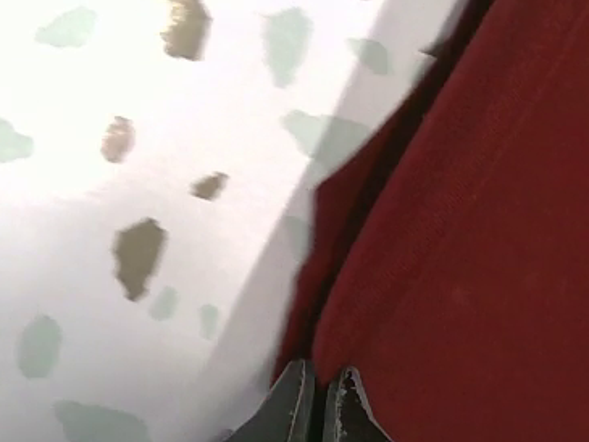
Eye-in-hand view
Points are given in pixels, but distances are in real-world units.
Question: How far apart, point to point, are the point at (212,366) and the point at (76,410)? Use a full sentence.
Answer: The distance separating the point at (212,366) and the point at (76,410) is roughly 0.032 m.

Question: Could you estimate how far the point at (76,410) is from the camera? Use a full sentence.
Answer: The point at (76,410) has a depth from the camera of 0.146 m.

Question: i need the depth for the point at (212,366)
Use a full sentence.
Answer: Relative to the camera, the point at (212,366) sits at a depth of 0.157 m.

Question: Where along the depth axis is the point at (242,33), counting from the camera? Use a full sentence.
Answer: The camera's distance to the point at (242,33) comes out to 0.161 m.

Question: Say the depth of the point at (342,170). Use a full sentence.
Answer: The camera sees the point at (342,170) at a depth of 0.169 m.

